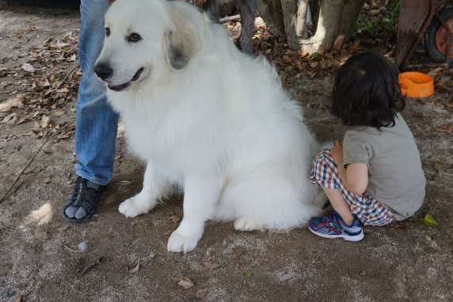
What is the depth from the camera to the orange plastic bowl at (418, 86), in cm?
385.5
